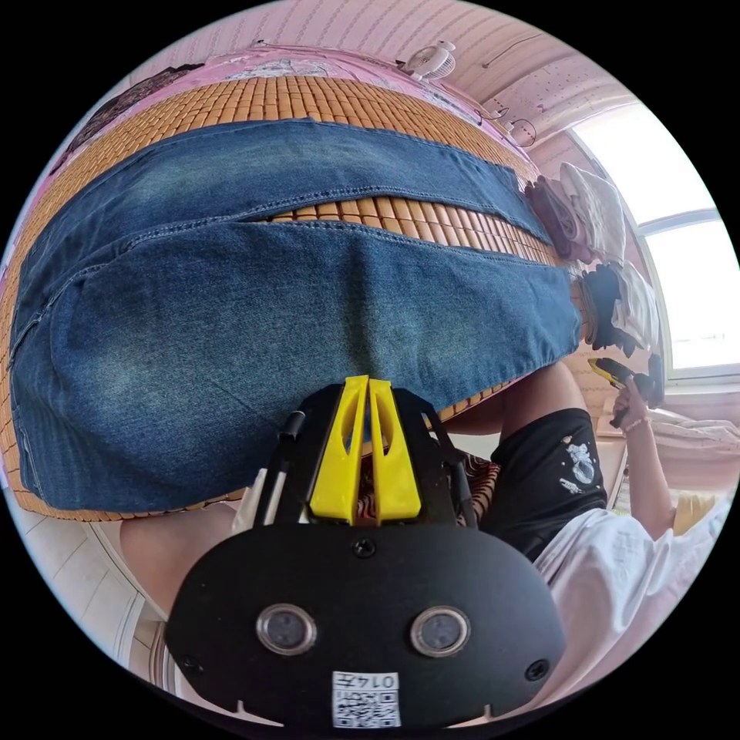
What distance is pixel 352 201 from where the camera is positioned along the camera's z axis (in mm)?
213

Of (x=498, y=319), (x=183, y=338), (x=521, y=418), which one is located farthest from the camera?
(x=521, y=418)

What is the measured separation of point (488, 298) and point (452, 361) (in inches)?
5.16

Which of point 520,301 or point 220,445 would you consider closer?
point 220,445

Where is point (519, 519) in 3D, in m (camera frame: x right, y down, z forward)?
(0.219, 0.211, 0.236)

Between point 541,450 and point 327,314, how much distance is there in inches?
15.27

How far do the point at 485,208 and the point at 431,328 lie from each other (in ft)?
1.112

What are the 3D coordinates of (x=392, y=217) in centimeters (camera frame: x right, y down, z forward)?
(2.7, -20.6, 23.5)

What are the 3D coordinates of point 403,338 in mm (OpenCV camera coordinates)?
(31, -39, 209)

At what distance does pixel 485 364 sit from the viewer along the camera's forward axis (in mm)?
268

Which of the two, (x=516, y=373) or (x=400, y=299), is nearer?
(x=400, y=299)

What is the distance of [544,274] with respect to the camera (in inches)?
15.77

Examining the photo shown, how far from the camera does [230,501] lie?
0.158 meters

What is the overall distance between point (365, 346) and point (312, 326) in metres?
0.050

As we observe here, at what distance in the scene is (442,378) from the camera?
0.763 ft

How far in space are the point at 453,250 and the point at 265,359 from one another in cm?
27.1

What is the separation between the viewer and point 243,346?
0.152 m

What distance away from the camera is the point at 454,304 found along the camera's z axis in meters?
0.246

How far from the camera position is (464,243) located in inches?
11.20

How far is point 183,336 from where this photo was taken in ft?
0.426

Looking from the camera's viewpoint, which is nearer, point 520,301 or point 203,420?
point 203,420

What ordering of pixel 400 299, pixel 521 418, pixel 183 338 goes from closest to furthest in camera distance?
pixel 183 338, pixel 400 299, pixel 521 418

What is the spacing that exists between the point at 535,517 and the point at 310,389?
1.163ft
